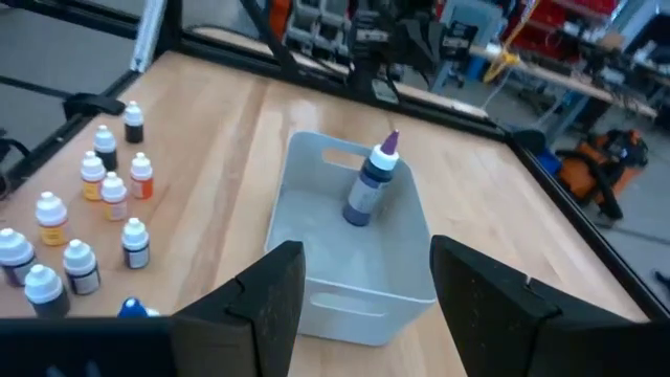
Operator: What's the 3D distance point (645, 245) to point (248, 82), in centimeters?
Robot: 313.5
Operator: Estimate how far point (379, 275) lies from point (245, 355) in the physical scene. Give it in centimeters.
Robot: 30.7
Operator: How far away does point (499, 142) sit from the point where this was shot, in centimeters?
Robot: 75.5
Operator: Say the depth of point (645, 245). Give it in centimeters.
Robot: 247.9
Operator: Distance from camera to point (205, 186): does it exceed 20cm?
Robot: yes
